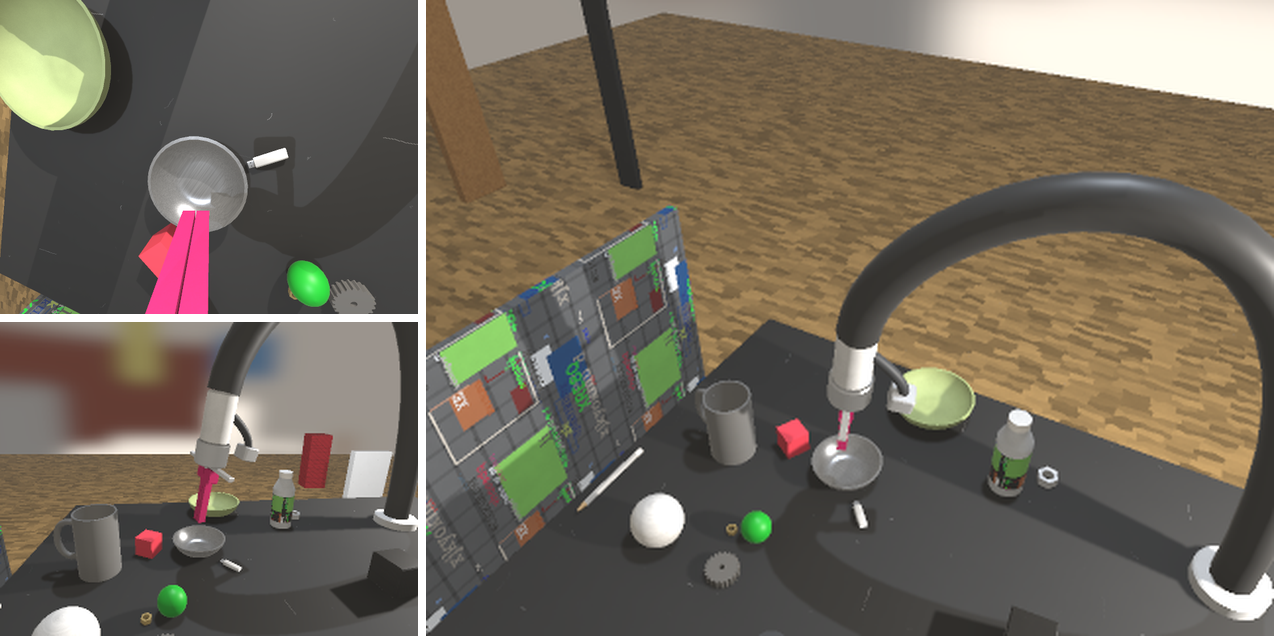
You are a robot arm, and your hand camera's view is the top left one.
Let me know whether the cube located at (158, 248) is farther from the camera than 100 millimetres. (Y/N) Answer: Y
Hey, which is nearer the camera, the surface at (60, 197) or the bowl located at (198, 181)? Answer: the bowl located at (198, 181)
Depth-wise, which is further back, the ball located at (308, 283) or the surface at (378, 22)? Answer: the ball located at (308, 283)
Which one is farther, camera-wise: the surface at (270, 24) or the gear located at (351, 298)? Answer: the gear located at (351, 298)
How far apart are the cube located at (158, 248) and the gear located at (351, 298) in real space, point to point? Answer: 221 millimetres
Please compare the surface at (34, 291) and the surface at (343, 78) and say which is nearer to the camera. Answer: the surface at (343, 78)
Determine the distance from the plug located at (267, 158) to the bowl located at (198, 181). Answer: 79 millimetres
